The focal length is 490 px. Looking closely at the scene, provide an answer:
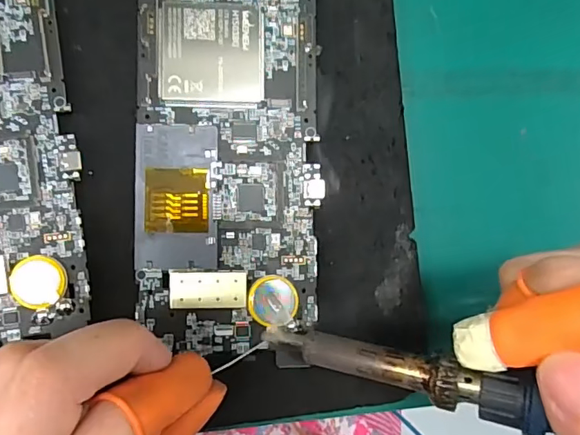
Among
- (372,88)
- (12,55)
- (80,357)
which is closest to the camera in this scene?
(80,357)

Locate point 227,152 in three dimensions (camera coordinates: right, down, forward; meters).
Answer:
(-0.025, -0.026, 0.196)

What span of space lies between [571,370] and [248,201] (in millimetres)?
119

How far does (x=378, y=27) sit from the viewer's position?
218 mm

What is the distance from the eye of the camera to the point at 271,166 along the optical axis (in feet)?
0.654

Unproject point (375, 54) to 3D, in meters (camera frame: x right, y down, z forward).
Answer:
(0.036, -0.070, 0.217)

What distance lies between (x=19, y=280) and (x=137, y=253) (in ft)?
0.146

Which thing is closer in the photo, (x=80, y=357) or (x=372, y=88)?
(x=80, y=357)

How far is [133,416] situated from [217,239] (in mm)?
79

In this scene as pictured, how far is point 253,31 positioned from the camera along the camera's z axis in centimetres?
19.8

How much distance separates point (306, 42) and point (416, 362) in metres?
0.131

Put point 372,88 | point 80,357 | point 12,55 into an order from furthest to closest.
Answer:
point 372,88
point 12,55
point 80,357

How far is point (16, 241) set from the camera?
0.178 meters

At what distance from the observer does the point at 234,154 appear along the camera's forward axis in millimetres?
197

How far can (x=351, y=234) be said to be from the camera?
0.213 meters

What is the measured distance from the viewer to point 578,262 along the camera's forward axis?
0.149 metres

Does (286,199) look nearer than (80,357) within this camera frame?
No

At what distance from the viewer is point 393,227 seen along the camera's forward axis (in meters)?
0.216

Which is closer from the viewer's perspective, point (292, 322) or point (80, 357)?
point (80, 357)

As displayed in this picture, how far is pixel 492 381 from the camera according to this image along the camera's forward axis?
154 millimetres

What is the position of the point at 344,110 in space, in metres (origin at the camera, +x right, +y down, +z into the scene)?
(0.023, -0.046, 0.213)

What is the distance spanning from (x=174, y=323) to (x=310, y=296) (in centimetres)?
5.6

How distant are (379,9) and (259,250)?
0.117 m
